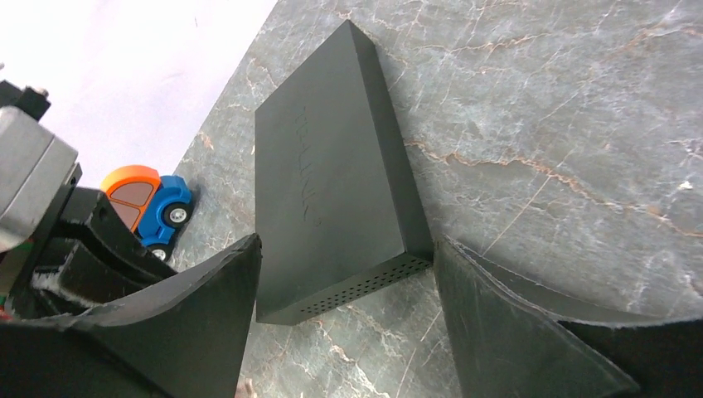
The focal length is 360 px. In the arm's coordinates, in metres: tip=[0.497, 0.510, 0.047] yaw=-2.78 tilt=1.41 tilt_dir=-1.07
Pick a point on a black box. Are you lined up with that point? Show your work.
Black box: at (342, 230)
Where the gripper would land if it went straight down: (358, 246)
Offset right in the picture ≈ -0.009 m
Offset up in the picture ≈ 0.010 m
Picture right, in the arm's axes = (cos(yaw), sin(yaw)) = (cos(-2.78), sin(-2.78)) = (-0.935, -0.354)
Picture up, in the arm's axes = (-sin(yaw), cos(yaw)) = (0.354, -0.935)
Move = offset right × picture right + offset up × picture up = -0.009 × (-0.935, -0.354) + 0.010 × (0.354, -0.935) = (0.012, -0.006) m
Goal = tip + move = (0.497, 0.510) + (0.012, -0.006) = (0.509, 0.504) m
Length of the move = √(0.012² + (-0.006)²) = 0.013 m
Lined up (within 0.02 m)? 0.013 < 0.02, so yes
